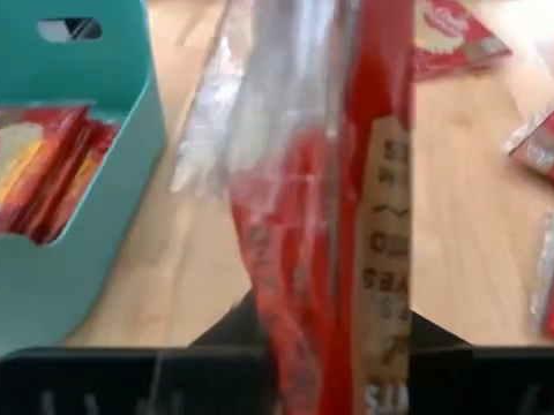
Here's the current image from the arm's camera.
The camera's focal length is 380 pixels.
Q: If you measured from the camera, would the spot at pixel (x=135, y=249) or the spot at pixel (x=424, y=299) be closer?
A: The spot at pixel (x=424, y=299).
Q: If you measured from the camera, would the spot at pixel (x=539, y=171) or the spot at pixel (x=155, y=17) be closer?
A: The spot at pixel (x=539, y=171).
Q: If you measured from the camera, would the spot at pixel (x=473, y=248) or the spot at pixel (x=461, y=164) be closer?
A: The spot at pixel (x=473, y=248).
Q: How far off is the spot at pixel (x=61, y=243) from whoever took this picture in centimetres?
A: 20.1 cm.
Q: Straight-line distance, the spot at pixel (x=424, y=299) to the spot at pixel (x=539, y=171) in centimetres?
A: 16.0 cm.
